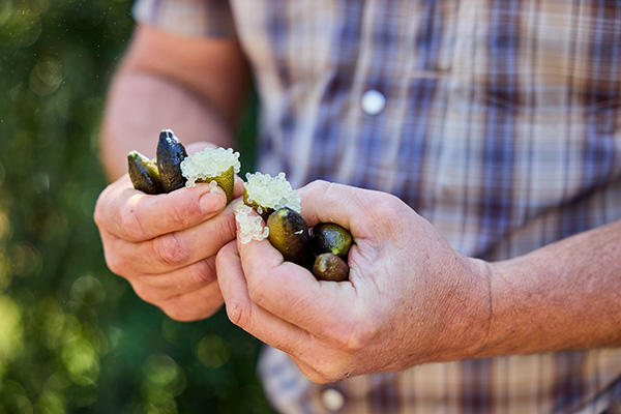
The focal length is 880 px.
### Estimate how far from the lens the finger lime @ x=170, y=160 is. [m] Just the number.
0.527

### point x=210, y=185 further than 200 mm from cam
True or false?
true

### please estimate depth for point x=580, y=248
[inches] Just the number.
23.0

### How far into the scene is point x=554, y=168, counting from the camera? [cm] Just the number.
63.3

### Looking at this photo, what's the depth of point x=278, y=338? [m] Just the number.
0.512

